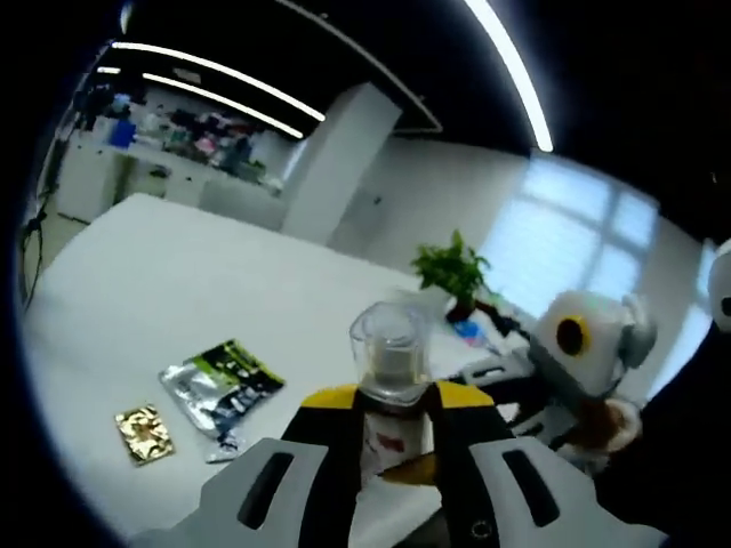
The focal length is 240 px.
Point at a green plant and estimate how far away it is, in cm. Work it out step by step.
Location: (450, 268)
Edges: (418, 250), (482, 277)
Size in the image = √((482 − 418)² + (277 − 250)²) = 69 px
True size ≈ 32.7 cm
Distance = focal length × true size / size in the image = 240 × 32.7 / 69 = 113.7 cm
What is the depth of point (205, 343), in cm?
27.9
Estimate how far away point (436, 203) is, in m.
2.761
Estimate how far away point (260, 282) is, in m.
0.552
